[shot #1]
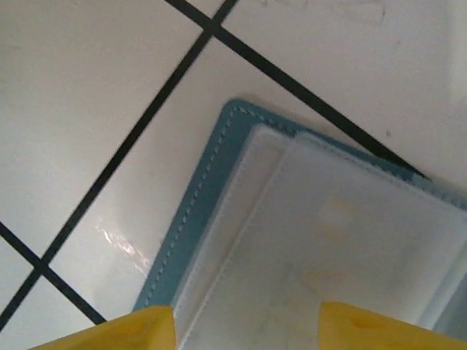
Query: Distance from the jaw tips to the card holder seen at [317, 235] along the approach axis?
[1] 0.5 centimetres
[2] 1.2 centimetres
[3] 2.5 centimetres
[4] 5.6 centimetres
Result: [3] 2.5 centimetres
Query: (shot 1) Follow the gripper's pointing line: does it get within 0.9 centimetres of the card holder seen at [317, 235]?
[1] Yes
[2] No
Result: [2] No
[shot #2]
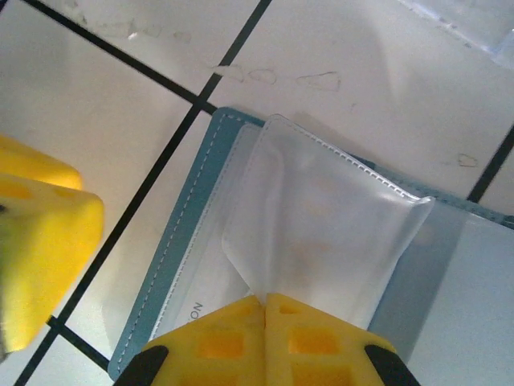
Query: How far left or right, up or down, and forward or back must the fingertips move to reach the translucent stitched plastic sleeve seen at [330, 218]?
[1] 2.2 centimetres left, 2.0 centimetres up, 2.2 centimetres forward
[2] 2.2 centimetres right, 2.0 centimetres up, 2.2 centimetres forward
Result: [2] 2.2 centimetres right, 2.0 centimetres up, 2.2 centimetres forward
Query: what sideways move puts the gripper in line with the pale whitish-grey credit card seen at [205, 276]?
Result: 2.0 centimetres left
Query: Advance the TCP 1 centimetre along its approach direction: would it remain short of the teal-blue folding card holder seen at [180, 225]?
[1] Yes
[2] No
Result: [1] Yes
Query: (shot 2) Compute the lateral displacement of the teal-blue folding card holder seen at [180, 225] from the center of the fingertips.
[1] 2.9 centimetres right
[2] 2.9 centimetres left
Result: [2] 2.9 centimetres left
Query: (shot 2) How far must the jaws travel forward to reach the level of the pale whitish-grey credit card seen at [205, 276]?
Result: 1.7 centimetres
